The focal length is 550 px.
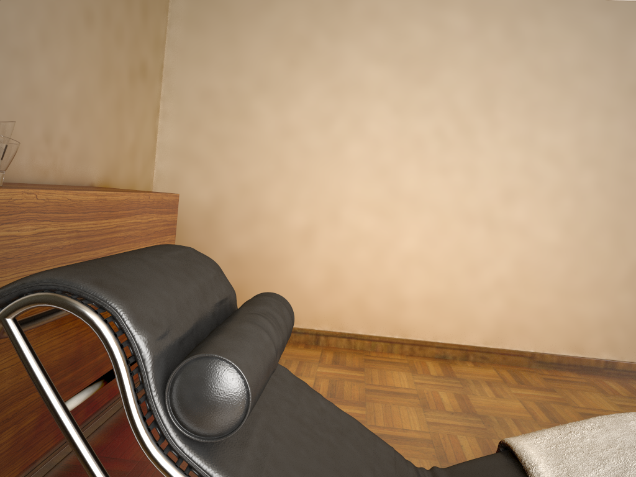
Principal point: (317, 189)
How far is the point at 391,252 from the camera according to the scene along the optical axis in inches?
137

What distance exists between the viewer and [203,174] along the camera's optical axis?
356 centimetres

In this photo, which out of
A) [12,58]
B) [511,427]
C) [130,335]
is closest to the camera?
[130,335]

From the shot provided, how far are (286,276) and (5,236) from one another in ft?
7.31

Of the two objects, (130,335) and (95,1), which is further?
(95,1)

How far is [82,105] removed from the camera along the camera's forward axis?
2.60 metres

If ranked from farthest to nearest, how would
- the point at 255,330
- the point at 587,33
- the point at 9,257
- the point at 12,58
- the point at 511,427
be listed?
the point at 587,33 → the point at 511,427 → the point at 12,58 → the point at 9,257 → the point at 255,330

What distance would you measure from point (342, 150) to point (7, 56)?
1980 mm

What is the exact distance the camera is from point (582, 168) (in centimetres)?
339

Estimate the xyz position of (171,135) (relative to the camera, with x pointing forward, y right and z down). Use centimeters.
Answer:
(358, -95, -35)

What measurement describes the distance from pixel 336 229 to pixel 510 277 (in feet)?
3.68

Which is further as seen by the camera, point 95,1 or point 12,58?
point 95,1

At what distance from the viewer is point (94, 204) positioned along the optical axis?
188 cm

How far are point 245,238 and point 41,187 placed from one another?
71.4 inches

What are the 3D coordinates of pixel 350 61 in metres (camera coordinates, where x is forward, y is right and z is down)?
(3.50, 0.21, -0.82)

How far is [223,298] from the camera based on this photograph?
1217mm

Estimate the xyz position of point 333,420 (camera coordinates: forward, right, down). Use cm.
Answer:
(124, 4, 52)

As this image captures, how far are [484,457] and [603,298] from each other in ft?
8.15

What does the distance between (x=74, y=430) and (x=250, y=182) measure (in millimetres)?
2760

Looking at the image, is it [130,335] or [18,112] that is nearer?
[130,335]

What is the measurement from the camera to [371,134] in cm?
349

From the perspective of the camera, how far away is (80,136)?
8.55 ft

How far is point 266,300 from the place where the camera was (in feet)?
4.03
